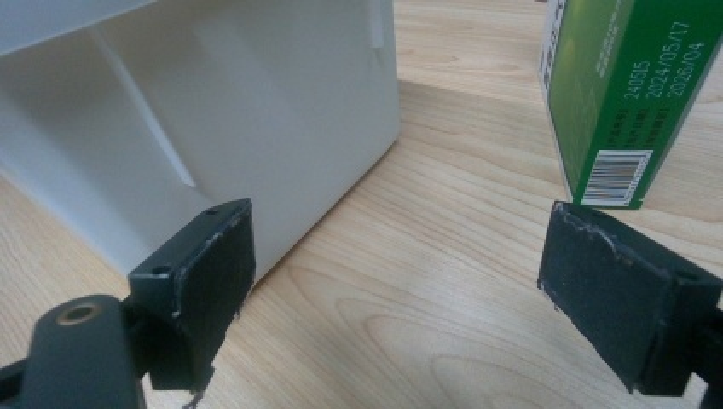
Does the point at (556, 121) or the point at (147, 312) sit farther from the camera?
I'd go with the point at (556, 121).
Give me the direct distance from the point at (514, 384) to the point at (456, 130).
I get 15 cm.
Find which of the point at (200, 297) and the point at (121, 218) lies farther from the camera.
It's the point at (121, 218).
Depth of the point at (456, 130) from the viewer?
Somewhere near 23 cm.
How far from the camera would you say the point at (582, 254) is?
Approximately 8 cm.
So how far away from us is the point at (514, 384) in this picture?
12 cm from the camera.
